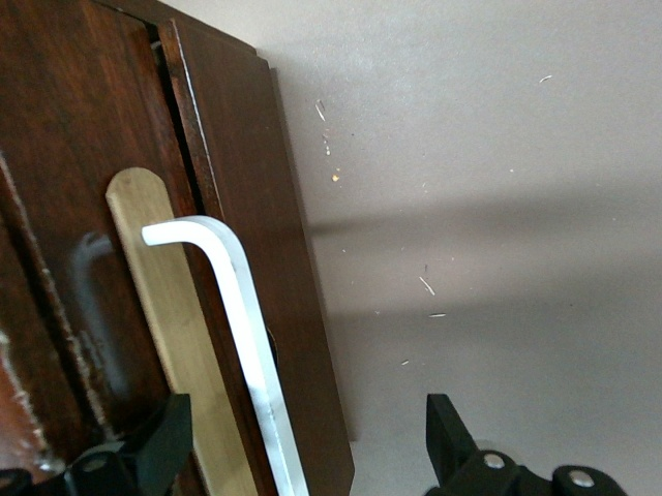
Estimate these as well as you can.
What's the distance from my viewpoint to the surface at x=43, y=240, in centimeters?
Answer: 11 centimeters
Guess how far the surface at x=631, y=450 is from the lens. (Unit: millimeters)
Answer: 284 millimeters
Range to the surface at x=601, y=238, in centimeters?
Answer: 25 centimeters
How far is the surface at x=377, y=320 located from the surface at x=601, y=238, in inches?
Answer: 6 inches
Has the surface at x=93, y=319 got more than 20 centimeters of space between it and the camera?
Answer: no
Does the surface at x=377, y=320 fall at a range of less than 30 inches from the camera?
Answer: yes
